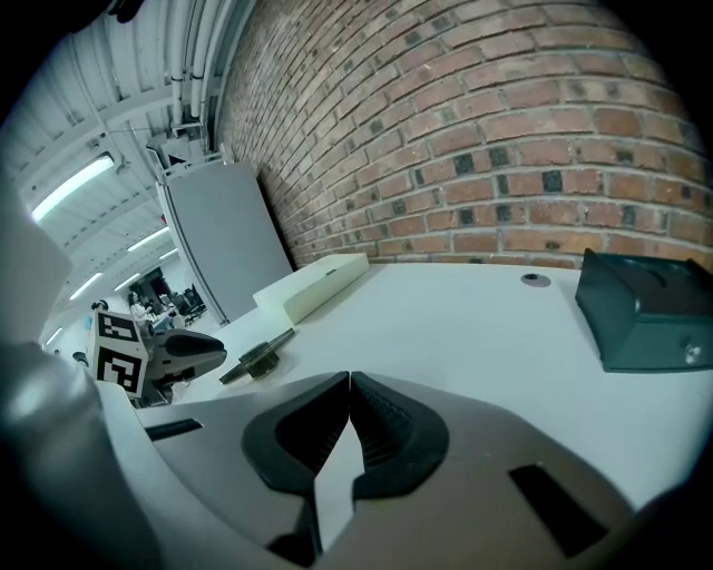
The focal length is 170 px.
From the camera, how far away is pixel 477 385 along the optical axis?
0.132 m

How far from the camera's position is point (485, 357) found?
6.05 inches

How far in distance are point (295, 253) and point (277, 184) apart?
438 mm

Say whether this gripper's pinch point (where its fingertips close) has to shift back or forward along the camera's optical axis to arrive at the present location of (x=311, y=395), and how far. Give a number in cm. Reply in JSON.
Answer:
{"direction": "back", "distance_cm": 3.3}

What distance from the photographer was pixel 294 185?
71.7cm

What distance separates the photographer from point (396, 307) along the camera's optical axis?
311mm

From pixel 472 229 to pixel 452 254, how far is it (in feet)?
0.276

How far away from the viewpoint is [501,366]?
0.135 meters

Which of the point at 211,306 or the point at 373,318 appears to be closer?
the point at 373,318

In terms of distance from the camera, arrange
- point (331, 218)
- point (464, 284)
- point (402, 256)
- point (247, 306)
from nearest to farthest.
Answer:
point (464, 284)
point (402, 256)
point (331, 218)
point (247, 306)

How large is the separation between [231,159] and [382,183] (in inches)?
59.02

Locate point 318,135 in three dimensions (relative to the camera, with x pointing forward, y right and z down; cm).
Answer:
(47.5, -12.3, -56.3)

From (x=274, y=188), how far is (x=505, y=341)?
3.796ft

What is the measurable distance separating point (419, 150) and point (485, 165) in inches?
6.17

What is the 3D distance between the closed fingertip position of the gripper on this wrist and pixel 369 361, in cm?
12.2

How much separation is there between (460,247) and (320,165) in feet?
1.869

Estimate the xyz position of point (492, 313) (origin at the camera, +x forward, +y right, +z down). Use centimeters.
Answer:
(20.5, 20.9, 3.5)

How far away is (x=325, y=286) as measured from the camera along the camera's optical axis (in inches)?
17.24

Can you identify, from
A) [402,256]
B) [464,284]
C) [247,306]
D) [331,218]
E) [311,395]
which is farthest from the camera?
[247,306]

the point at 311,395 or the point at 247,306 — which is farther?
the point at 247,306

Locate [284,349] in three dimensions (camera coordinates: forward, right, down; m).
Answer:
(0.301, -0.129, 0.114)

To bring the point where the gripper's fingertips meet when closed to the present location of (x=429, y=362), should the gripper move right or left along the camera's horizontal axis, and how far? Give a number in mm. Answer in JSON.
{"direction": "right", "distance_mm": 100}

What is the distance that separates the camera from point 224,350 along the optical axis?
225 millimetres

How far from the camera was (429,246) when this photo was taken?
1.444ft

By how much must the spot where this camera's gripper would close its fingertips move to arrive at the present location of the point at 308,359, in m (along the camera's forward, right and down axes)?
(0.151, -0.064, 0.060)

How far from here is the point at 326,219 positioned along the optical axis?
0.689m
